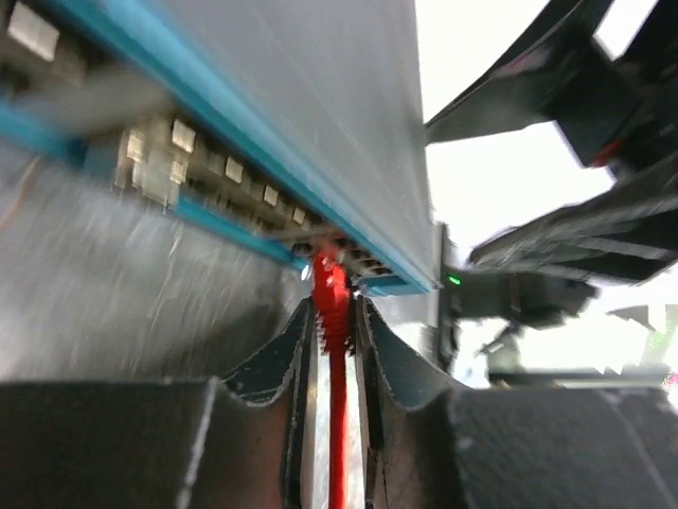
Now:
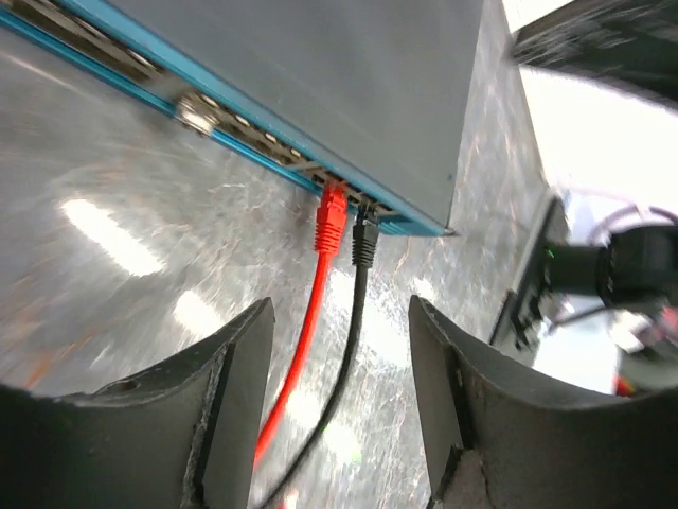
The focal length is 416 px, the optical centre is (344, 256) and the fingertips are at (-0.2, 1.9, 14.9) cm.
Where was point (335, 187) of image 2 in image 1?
[327, 256]
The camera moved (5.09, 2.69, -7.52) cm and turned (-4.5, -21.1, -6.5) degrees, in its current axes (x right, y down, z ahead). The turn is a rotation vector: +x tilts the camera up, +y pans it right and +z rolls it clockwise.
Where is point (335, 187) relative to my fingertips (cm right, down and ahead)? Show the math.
In image 1: (327, 256)
Lens distortion: small
Corrected for the turn = (327, 256) rotated by (4.5, 21.1, 6.5) degrees = (487, 229)
Disparity in x = 487 - 335 = 152 px
Pixels from centre = 487 - 344 = 143 px
Depth = (focal length * move right - pixels from centre * move ahead) / disparity = (416 * 5.09 - 143 * (-7.52)) / 152 = (2117.44 - (-1075.36)) / 152 = 3192.8 / 152 = 21.0 cm
Right of the camera = (x - centre x) * depth / focal length = (335 - 344) * 21.0 / 416 = -0.5 cm
Down from the camera = (y - centre y) * depth / focal length = (187 - 256) * 21.0 / 416 = -3.5 cm
Offset = (right, down, depth) - fingertips = (-0.5, -3.5, 21.0) - (-0.2, 1.9, 14.9) = (-0.3, -5.4, 6.1) cm
Would closing now pinch that exact spot? no
